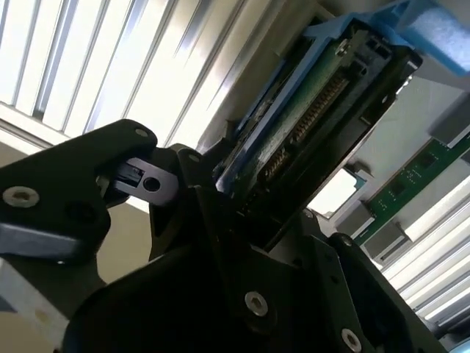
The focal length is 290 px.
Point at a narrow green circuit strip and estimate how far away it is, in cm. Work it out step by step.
Position in the image: (436, 156)
Edges: (398, 172), (418, 193)
Span in the image = sqrt((418 - 398)**2 + (193 - 172)**2) = 29 px
Physical span ~ 2.4 cm
Distance from the camera = focal length * physical span / span in the image = 290 * 2.4 / 29 = 24.0 cm
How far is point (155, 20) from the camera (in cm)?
20.0
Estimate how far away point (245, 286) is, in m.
0.07
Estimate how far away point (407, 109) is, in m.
0.22
